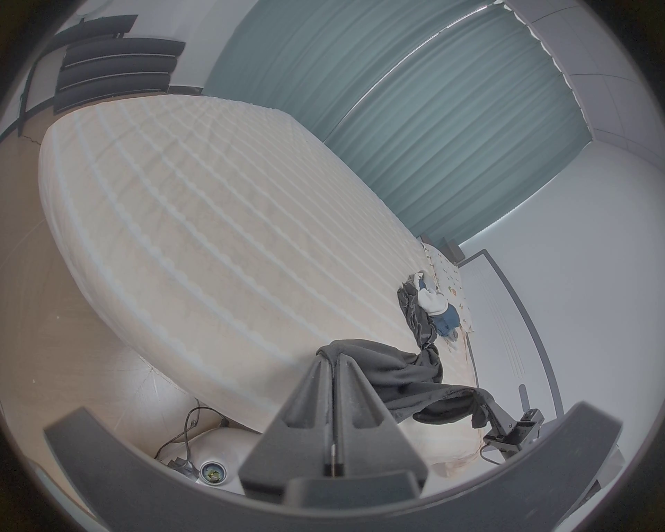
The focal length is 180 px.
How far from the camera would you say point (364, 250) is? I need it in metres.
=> About 0.641 metres
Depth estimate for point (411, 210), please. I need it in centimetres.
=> About 163.6 centimetres
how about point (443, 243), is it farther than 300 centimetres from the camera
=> No
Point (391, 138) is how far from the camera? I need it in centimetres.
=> About 129.6 centimetres
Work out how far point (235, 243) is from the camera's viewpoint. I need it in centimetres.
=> About 30.8 centimetres
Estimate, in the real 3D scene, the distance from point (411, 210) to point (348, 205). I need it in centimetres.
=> About 113.8 centimetres
